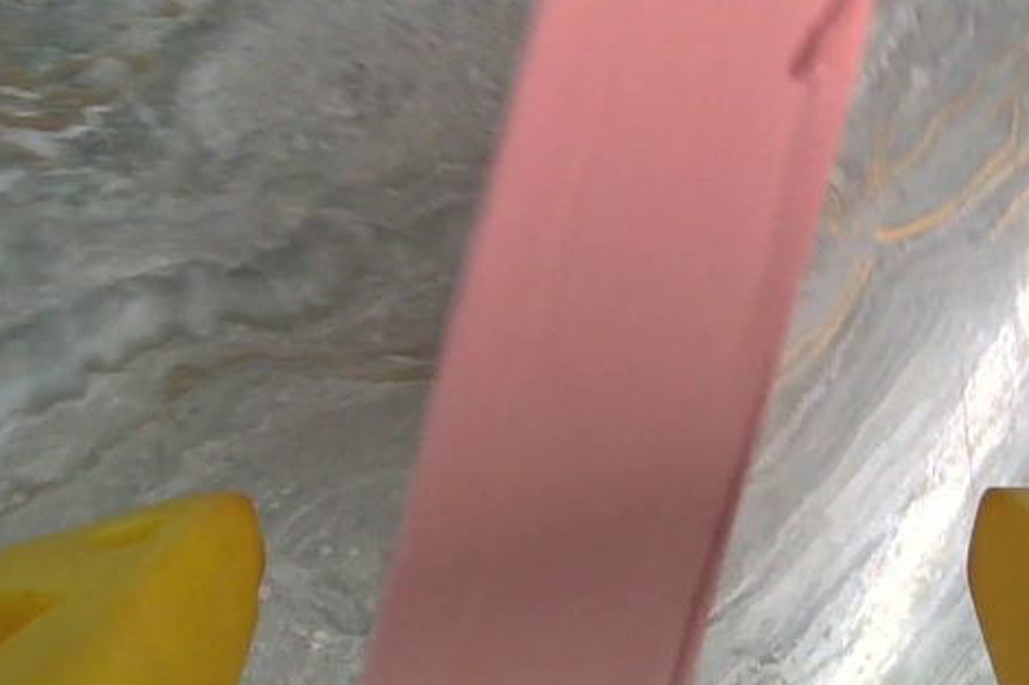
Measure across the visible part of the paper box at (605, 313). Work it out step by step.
True size ≈ 4.2 cm
Edge pixels: (464, 276), (777, 360)
Size in the image = √((777 - 464)² + (360 - 276)²) = 324 px
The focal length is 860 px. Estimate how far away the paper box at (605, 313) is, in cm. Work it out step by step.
Depth = focal length · true size / size in the image = 860 · 4.2 / 324 = 11.1 cm
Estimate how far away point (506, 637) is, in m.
0.111
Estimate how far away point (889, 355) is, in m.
0.215
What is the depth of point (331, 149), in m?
0.212
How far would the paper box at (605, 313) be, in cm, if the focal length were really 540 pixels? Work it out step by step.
Depth = focal length · true size / size in the image = 540 · 4.2 / 324 = 7.0 cm
